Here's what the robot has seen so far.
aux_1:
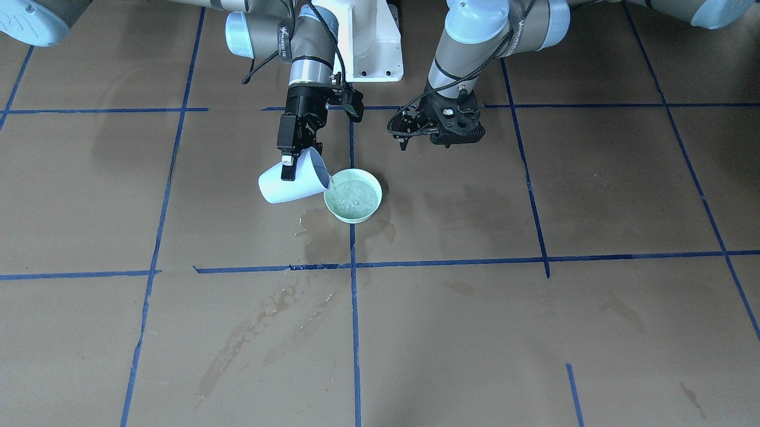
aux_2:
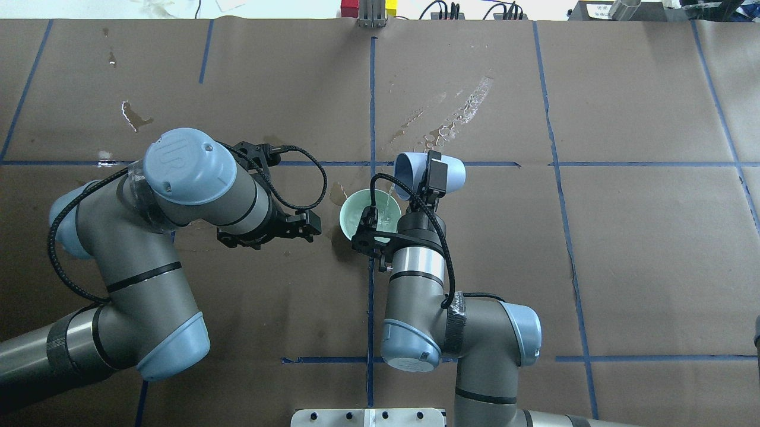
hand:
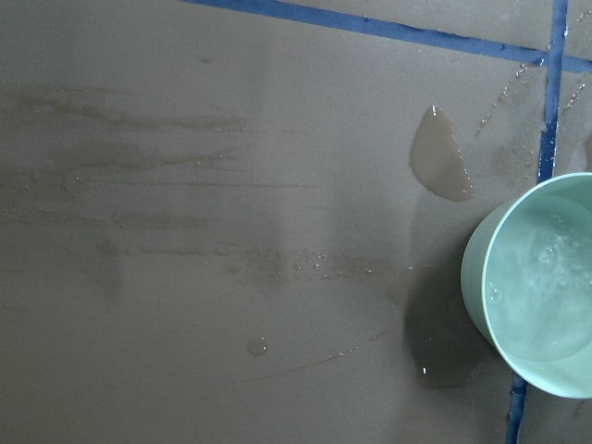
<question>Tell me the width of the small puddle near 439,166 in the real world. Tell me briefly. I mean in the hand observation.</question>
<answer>Approximately 1.3 inches.</answer>
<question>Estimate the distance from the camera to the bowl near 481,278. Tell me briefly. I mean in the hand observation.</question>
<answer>Roughly 8.9 inches from the viewpoint.</answer>
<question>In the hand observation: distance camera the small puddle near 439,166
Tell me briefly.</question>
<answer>10.5 inches, roughly.</answer>
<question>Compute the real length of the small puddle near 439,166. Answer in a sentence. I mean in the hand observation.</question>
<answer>I'd say 2.1 inches.</answer>
